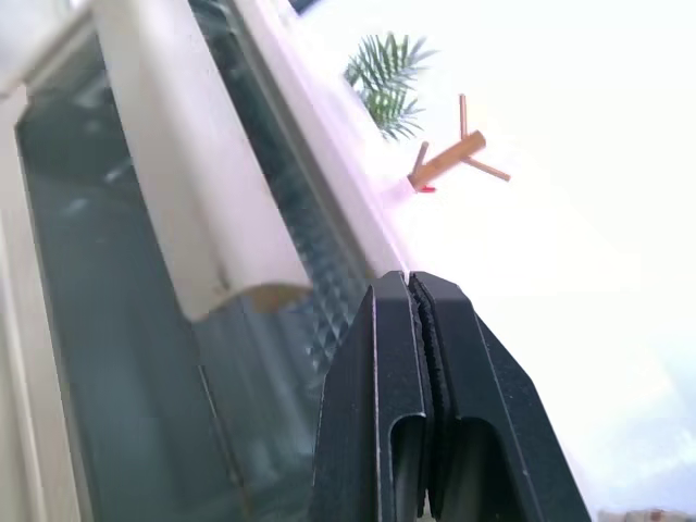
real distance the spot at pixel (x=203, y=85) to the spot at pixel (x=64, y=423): 5 inches
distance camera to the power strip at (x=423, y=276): not in view
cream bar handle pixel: (x=186, y=175)
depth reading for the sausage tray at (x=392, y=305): not in frame
